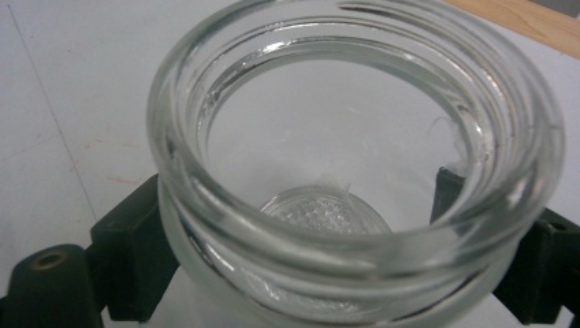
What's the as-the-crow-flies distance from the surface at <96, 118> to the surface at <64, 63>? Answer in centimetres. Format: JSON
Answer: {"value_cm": 7.0}
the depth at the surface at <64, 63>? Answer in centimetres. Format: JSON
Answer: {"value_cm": 21.5}
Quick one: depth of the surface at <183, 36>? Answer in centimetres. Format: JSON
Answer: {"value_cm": 22.9}
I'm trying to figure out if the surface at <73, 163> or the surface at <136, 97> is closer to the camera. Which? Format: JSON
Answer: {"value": "surface at <73, 163>"}
